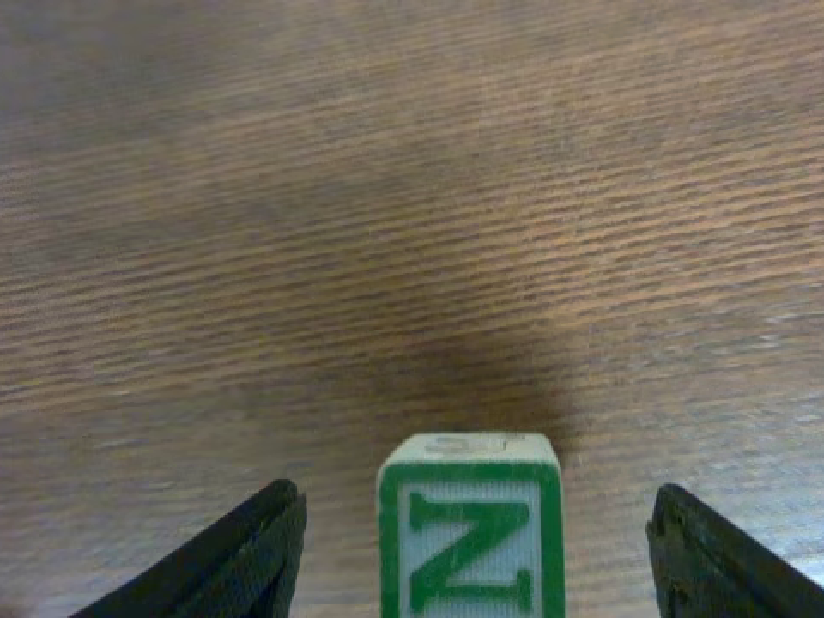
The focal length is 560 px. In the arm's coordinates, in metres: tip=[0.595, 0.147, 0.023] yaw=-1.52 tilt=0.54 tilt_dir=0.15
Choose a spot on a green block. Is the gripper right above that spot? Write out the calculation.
Green block: at (469, 514)
Where the gripper would land: (473, 512)
Error right in the picture: about 0.000 m
Error up in the picture: about 0.002 m
Picture right, in the arm's axes = (cos(yaw), sin(yaw)) = (cos(-1.52), sin(-1.52)) = (0.051, -0.999)
Picture up, in the arm's axes = (-sin(yaw), cos(yaw)) = (0.999, 0.051)
Move = error right * picture right + error up * picture up = 0.000 * (0.051, -0.999) + 0.002 * (0.999, 0.051) = (0.002, 0.000) m
Goal = tip + move = (0.595, 0.147) + (0.002, 0.000) = (0.597, 0.147) m
Distance to move = sqrt(0.002^2 + 0.000^2) = 0.002 m
Lined up (within 0.02 m)? 0.002 < 0.02, so yes
